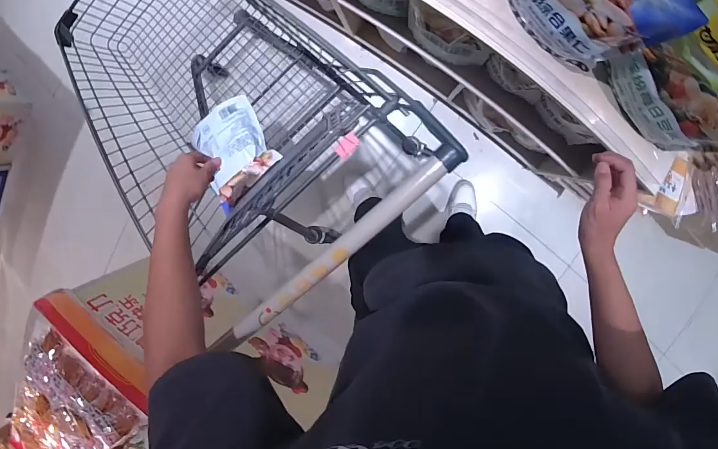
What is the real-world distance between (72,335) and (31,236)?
1.432m

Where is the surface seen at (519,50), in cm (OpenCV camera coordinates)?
(26.8, -27.8, 56.3)

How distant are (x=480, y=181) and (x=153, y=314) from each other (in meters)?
1.185

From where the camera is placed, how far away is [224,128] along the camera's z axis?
0.900 meters

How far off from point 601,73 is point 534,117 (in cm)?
34.3

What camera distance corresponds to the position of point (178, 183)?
50.7 centimetres

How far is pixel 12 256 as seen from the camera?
5.217 feet

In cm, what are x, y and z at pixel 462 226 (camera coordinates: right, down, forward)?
(34.0, 0.9, 127.0)

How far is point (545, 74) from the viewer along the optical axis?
56.6 centimetres

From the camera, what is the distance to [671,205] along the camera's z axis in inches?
27.86

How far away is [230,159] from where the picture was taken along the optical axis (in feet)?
2.940

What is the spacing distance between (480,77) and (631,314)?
2.242 ft

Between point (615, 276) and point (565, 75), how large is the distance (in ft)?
1.145

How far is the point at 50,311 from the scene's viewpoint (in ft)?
2.293

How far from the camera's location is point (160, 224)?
473 mm

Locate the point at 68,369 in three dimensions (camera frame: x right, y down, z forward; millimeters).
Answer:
(-711, 381, 740)

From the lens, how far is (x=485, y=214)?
4.500ft
